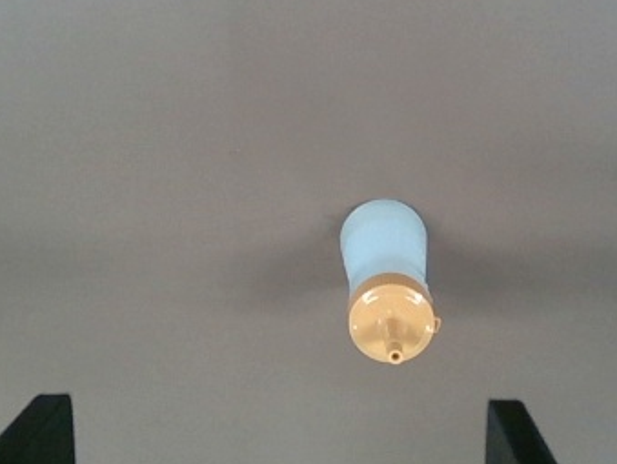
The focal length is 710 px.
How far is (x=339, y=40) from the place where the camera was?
53.6cm

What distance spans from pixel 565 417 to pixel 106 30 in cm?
51.1

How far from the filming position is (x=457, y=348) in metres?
0.62

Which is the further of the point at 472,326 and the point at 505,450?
the point at 472,326

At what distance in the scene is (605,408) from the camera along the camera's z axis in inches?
24.72

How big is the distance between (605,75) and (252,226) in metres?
0.31

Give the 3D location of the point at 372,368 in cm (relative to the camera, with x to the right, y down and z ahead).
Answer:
(5.6, 11.8, 62.9)

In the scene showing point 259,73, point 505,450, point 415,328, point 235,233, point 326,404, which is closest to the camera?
point 505,450

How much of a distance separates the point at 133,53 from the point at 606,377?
1.589 ft

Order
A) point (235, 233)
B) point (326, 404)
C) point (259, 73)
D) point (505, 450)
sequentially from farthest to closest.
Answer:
point (326, 404), point (235, 233), point (259, 73), point (505, 450)

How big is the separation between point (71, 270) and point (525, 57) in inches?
16.36

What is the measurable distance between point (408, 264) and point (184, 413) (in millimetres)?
292

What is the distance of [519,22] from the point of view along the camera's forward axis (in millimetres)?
523

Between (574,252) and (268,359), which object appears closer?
(574,252)

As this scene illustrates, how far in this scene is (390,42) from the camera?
1.753ft

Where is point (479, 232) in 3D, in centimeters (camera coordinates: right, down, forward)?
(14.2, -0.1, 58.1)

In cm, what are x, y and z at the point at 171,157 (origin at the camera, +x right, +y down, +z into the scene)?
(-11.1, -6.2, 57.7)

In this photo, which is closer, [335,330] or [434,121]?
[434,121]

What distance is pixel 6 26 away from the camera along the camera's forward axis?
1.805ft

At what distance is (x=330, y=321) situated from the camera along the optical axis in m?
0.62

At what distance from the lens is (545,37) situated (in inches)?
20.67

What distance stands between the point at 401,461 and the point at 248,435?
0.14 metres

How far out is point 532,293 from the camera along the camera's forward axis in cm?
59.6
